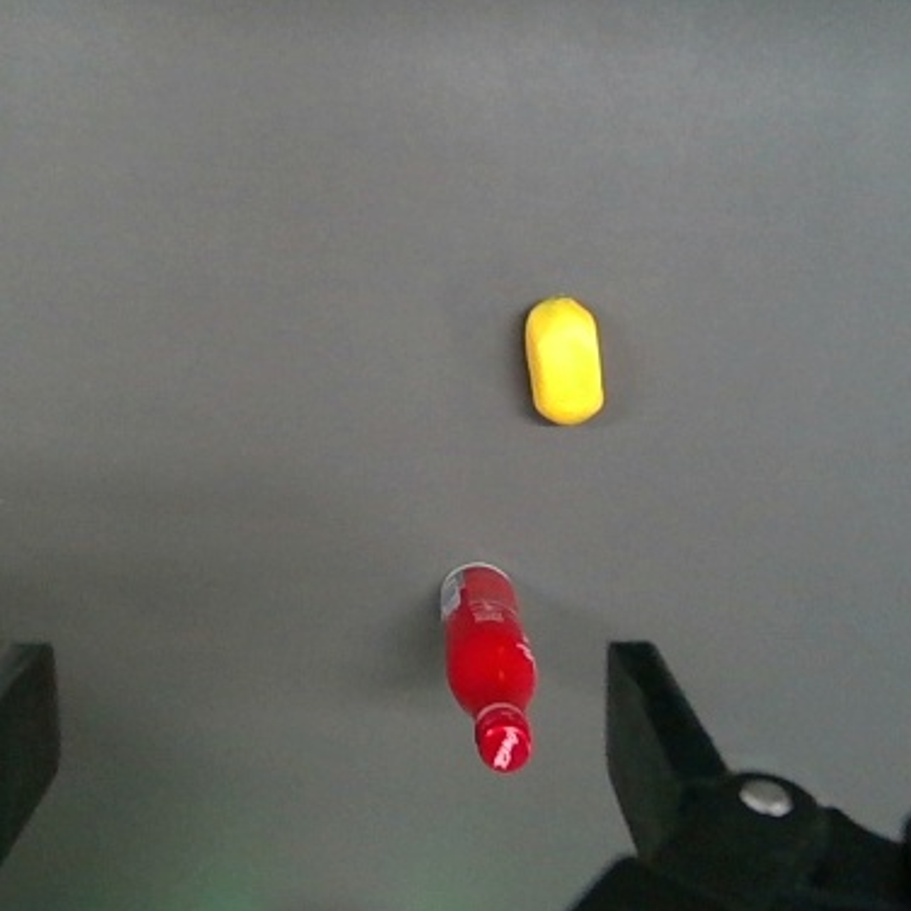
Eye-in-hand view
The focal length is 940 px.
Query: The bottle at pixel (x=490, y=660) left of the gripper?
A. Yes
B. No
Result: B.
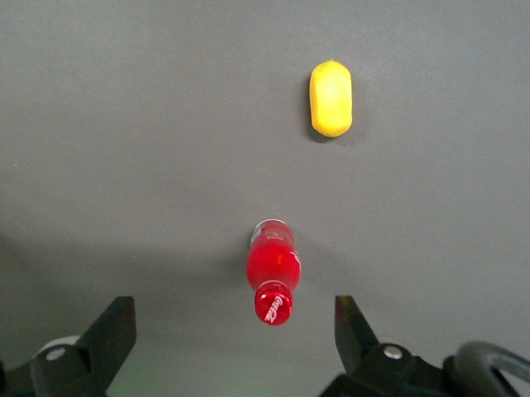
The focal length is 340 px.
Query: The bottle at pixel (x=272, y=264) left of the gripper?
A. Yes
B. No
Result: B.
